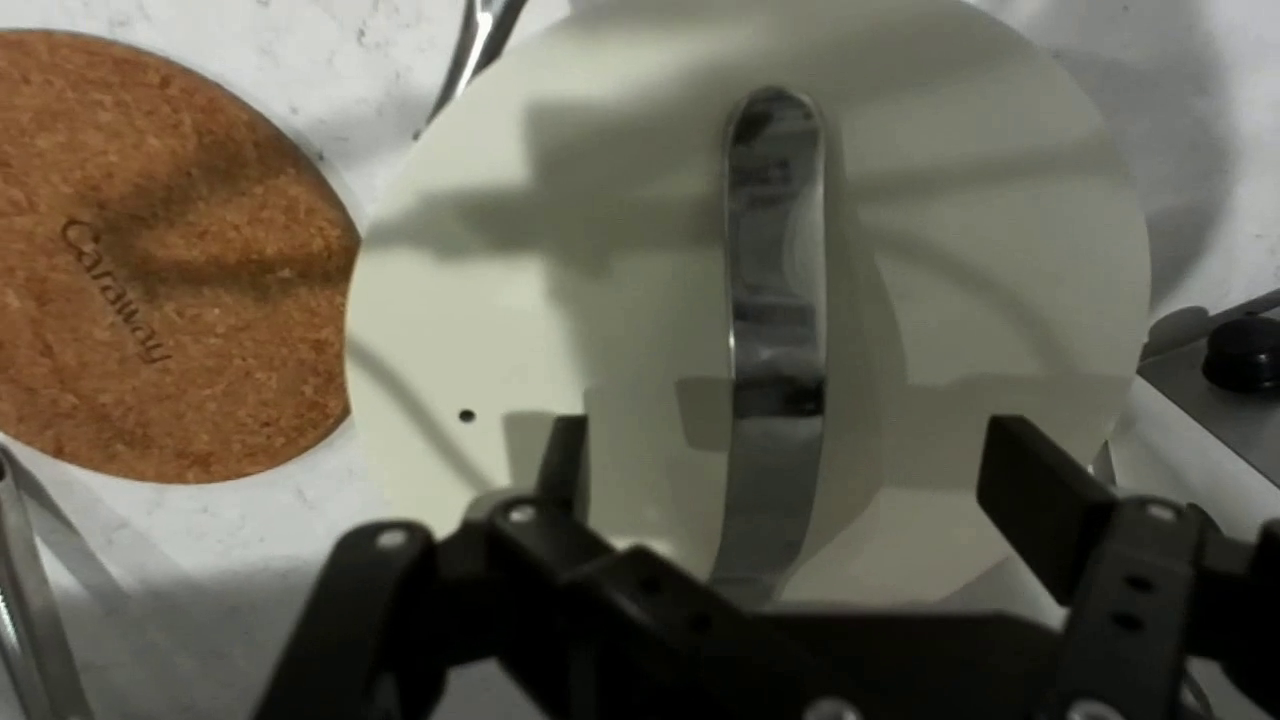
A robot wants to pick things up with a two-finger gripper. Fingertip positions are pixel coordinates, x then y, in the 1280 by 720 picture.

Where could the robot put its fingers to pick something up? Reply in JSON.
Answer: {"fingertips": [[667, 349], [846, 345]]}

